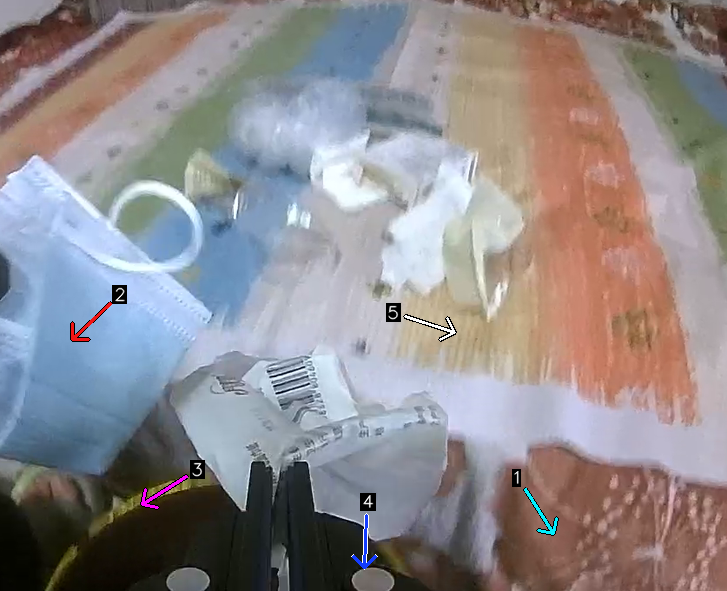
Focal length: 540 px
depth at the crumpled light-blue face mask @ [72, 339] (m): 0.13
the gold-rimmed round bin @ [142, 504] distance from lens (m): 0.31
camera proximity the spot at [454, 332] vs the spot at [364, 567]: spot at [364, 567]
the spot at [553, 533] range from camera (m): 0.28
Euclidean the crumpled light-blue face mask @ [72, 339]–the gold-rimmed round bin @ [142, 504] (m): 0.23
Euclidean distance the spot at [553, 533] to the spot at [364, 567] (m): 0.25
